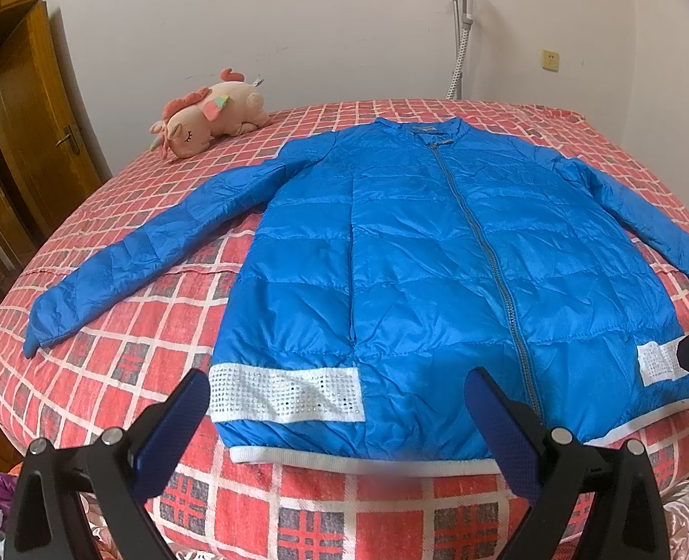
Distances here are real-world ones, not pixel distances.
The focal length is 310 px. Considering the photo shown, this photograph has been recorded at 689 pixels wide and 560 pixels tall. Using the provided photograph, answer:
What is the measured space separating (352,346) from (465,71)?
1.29 metres

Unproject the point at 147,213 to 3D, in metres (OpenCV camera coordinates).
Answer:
(-0.338, -0.116, 0.447)

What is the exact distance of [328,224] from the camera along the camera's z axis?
1.024 feet

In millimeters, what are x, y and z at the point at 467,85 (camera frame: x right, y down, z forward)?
(516, -815, 1038)

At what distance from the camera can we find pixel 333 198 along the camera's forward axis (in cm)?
35.1

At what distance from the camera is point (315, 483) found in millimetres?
159

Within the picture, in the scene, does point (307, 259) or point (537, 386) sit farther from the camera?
point (307, 259)

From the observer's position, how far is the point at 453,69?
0.98 metres

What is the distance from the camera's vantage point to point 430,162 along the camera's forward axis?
42.0 centimetres

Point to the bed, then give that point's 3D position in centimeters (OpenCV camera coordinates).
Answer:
[296, 526], at (-2.8, 14.8, 14.1)

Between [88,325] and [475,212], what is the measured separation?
0.46 metres

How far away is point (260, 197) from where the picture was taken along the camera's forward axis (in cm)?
36.7

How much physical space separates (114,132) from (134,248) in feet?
5.09

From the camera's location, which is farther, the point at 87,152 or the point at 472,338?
the point at 87,152

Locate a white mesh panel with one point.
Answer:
(286, 395)

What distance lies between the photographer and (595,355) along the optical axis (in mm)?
168

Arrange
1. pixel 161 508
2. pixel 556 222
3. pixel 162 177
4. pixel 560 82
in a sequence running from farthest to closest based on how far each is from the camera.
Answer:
pixel 560 82
pixel 162 177
pixel 556 222
pixel 161 508

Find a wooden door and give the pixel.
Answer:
[34, 123]

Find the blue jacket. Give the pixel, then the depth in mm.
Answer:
(437, 269), 250 mm

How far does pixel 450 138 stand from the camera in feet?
1.60

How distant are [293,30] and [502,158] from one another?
3.425 feet

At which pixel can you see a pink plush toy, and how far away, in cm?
(210,120), 60.2 cm
